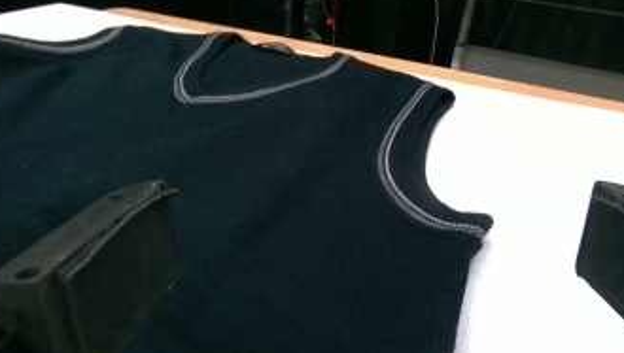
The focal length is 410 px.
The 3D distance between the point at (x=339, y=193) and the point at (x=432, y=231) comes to 6 centimetres.
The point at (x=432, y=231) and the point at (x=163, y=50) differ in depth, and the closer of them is the point at (x=432, y=231).
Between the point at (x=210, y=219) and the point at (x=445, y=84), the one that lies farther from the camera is the point at (x=445, y=84).
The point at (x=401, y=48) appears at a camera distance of 167 centimetres.
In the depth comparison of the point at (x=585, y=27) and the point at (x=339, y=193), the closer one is the point at (x=339, y=193).
